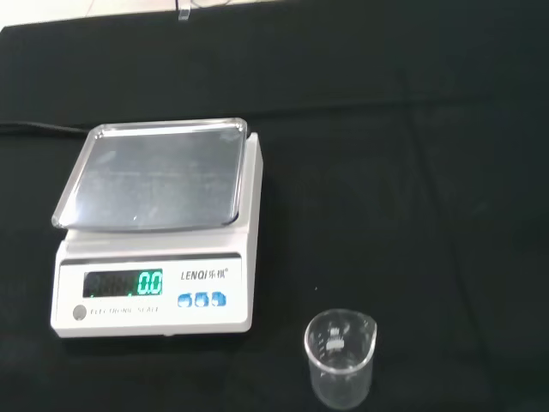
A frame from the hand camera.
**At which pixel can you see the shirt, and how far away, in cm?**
Not in the image

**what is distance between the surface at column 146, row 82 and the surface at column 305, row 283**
~44.1 cm

